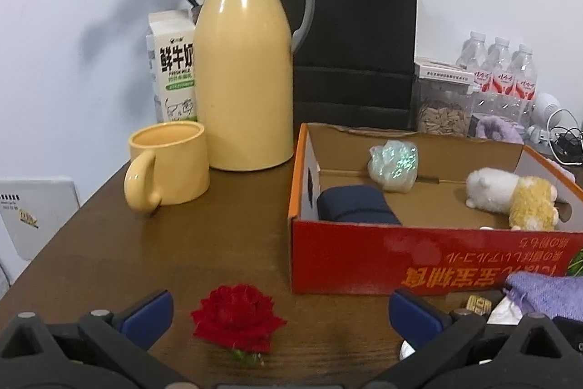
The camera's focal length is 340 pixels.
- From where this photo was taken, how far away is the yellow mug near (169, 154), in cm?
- 36.3 cm.
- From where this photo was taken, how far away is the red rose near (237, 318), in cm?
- 21.1 cm.
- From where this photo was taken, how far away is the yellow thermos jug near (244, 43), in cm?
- 38.9 cm.
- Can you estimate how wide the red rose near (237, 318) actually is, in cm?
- Close to 5.4 cm.
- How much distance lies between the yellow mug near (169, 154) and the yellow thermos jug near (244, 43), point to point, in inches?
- About 6.6 in apart.
